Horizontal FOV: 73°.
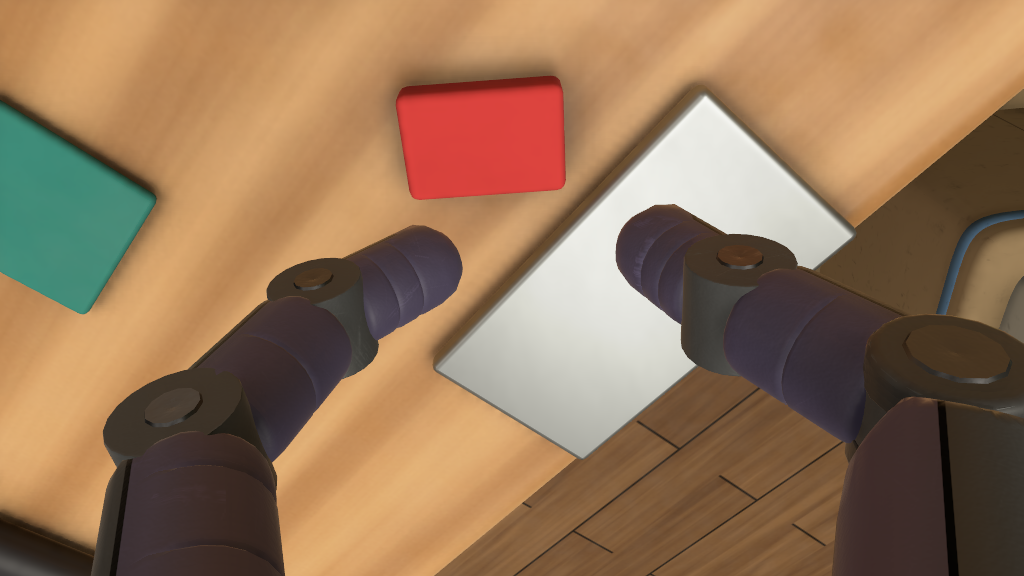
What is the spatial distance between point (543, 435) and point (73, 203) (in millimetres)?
187

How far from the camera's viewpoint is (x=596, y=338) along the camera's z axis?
0.26 m

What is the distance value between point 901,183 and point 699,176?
7.5cm

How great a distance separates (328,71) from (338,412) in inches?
5.48

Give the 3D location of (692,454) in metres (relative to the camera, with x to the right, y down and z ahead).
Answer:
(0.362, 0.334, 1.387)

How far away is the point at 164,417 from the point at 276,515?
0.065ft

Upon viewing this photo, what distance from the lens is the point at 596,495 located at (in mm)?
1445

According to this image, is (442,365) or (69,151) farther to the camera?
(442,365)

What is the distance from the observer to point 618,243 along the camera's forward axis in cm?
13.0

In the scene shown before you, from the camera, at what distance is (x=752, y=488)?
1.44 metres

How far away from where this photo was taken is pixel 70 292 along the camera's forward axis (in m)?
0.24

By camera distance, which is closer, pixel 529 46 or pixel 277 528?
pixel 277 528

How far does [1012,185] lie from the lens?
2.139ft

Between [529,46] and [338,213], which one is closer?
[529,46]

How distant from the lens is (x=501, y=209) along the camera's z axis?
23.7cm

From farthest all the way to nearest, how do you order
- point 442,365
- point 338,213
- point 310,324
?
point 442,365 → point 338,213 → point 310,324

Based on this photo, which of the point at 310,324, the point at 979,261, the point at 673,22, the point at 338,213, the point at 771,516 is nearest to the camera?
the point at 310,324

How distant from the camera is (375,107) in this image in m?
0.22

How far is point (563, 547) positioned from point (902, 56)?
1.47 m

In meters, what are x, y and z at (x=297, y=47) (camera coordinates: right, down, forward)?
(-0.064, -0.072, 0.207)

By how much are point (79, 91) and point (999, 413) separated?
0.24 meters

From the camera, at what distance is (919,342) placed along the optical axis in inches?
3.36

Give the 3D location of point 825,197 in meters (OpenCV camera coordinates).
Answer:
(0.108, -0.031, 0.237)
